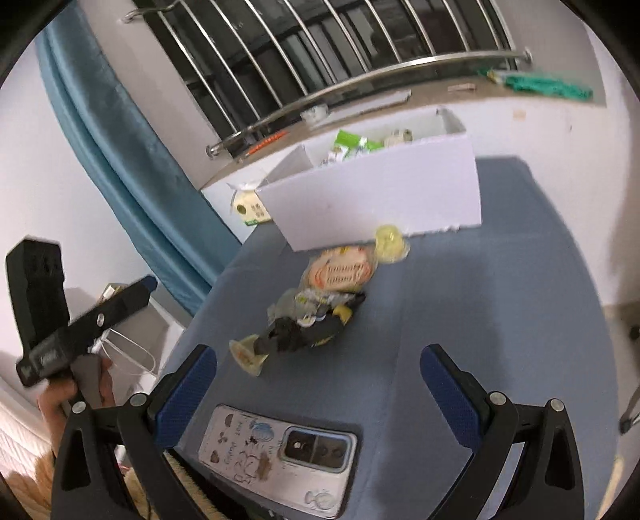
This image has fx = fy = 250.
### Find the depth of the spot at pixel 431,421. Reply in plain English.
About 142 mm.

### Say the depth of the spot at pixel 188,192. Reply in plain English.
The camera is 652 mm from the spot at pixel 188,192.

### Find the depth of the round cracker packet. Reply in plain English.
Roughly 276 mm.

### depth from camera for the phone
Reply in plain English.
Its depth is about 163 mm.

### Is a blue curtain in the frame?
Yes

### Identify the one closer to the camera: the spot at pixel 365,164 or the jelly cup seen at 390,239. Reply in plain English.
It's the spot at pixel 365,164.

